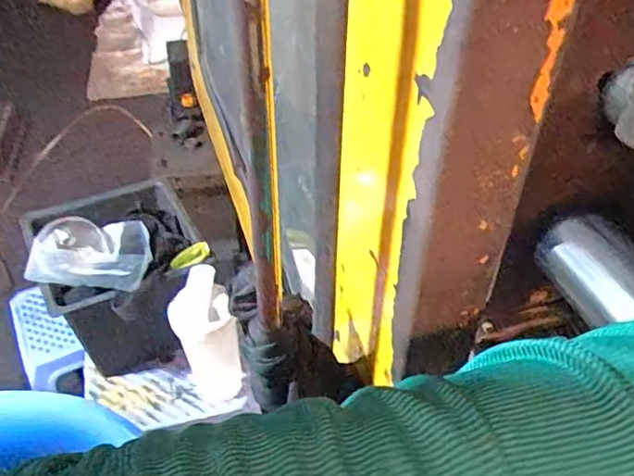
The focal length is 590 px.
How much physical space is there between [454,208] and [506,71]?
0.184 feet

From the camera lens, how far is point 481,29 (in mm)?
171

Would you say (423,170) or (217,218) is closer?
(423,170)

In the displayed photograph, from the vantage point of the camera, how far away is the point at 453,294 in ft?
0.831

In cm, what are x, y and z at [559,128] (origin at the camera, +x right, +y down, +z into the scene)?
(17.3, -7.8, 41.8)

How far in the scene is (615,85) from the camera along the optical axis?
393mm

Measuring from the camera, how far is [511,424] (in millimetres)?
194

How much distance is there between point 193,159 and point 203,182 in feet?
0.177

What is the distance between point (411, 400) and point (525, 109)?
10.5cm

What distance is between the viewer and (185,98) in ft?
4.732

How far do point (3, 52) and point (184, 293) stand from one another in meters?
1.760

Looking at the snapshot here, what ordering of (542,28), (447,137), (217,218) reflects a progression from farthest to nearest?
1. (217,218)
2. (447,137)
3. (542,28)

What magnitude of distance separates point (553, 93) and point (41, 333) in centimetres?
122.5

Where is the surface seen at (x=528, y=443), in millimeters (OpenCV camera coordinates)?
(69, 67, 192)

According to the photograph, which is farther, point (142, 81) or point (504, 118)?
point (142, 81)

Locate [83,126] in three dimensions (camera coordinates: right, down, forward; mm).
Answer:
(-916, -438, 2302)

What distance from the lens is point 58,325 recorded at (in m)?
1.291

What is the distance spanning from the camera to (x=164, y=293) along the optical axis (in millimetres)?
861

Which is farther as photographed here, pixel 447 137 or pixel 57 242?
pixel 57 242

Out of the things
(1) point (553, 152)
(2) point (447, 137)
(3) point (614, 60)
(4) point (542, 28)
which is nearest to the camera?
(4) point (542, 28)

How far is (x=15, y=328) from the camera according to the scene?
4.259ft

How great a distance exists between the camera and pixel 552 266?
0.501m

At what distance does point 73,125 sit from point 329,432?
2.367 meters
